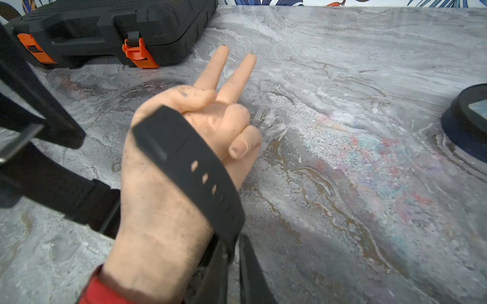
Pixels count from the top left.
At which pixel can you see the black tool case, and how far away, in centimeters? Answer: (113, 26), 26.3 centimeters
